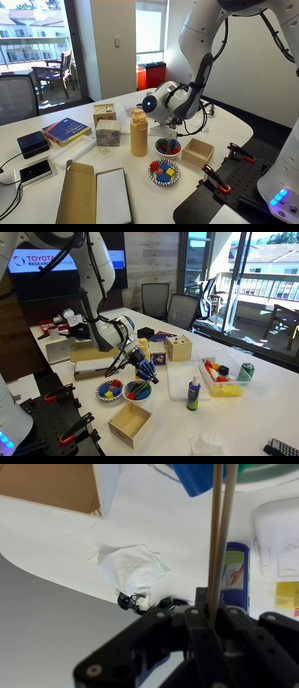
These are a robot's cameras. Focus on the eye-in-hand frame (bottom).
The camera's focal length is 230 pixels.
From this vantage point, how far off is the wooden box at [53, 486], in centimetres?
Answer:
24.1 cm
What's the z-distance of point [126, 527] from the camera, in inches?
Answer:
14.0 in
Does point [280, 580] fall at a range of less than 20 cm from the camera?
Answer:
no
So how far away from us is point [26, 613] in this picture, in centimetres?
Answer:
219.6 cm
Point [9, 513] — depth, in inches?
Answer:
15.0 in
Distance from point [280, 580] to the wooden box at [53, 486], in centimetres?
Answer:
38.2 cm
